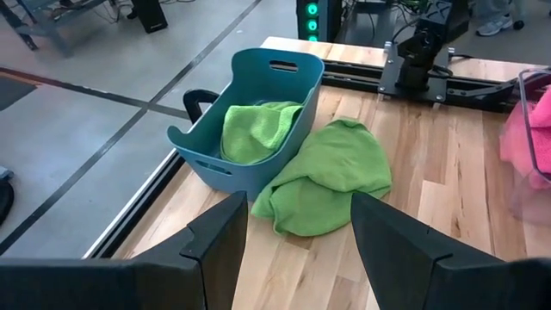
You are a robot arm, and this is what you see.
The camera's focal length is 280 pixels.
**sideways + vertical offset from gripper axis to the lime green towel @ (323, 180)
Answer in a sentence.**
Aligning the claw with the lime green towel @ (323, 180) in the gripper's frame takes 5.7 cm right and 11.8 cm down.

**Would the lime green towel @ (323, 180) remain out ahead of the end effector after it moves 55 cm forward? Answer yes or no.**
no

